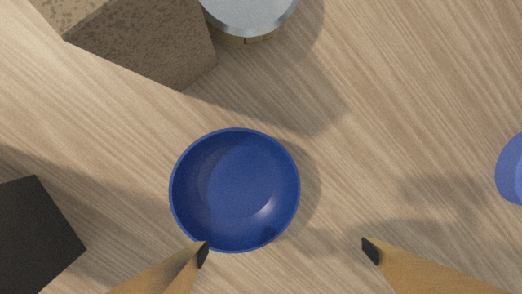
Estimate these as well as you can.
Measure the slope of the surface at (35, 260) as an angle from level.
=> Around 90 deg.
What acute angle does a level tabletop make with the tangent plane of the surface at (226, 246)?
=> Around 82 deg.
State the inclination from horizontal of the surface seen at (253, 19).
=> Around 0 deg.
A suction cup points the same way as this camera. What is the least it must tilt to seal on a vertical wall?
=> Around 79 deg.
